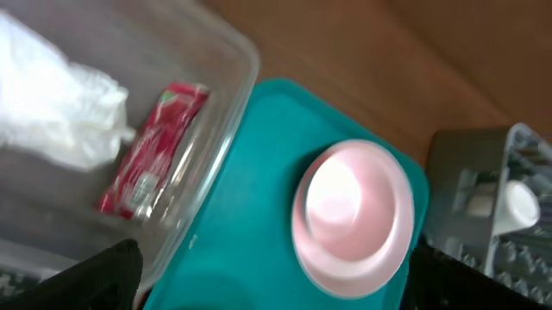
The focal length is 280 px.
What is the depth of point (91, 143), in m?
0.222
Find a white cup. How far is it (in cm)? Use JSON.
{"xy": [509, 202], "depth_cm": 33.1}
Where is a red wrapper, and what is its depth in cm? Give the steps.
Location: (151, 150)
Endpoints: (119, 214), (193, 85)
Span in pixels = √((193 - 119)² + (214 - 85)²) = 149 px
Real span ≈ 13.4 cm
Distance = focal length × real span / span in pixels = 280 × 13.4 / 149 = 25.2 cm
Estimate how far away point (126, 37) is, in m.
0.258
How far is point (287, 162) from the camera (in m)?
0.328
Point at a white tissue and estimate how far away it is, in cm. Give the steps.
Location: (60, 103)
Endpoints: (22, 147), (73, 64)
Span in pixels = √((73 - 22)² + (147 - 64)²) = 97 px
Real span ≈ 7.1 cm
Distance = focal length × real span / span in pixels = 280 × 7.1 / 97 = 20.5 cm
